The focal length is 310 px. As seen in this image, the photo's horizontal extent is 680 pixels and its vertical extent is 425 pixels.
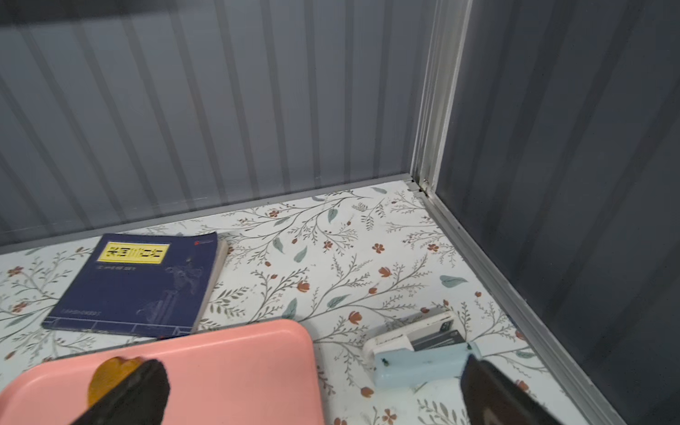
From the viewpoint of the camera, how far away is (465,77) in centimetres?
45.9

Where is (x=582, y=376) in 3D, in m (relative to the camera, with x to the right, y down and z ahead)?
(0.260, 0.164, 0.355)

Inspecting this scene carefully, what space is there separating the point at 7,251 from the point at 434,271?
0.635m

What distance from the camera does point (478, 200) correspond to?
48.1 cm

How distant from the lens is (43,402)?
28.0 centimetres

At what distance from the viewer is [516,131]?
1.285ft

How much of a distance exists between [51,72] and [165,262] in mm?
265

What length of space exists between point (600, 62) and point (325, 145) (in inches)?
13.58

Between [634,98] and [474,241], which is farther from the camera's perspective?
[474,241]

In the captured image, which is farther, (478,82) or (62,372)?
(478,82)

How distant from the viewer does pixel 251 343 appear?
1.073ft

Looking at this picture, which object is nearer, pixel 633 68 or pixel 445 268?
pixel 633 68

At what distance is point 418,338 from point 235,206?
0.345 metres

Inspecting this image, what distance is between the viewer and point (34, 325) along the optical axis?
34.1cm

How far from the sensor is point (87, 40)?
13.83 inches

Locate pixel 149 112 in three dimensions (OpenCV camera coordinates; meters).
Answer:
(-0.270, -0.132, 0.415)

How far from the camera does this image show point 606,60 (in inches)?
11.17
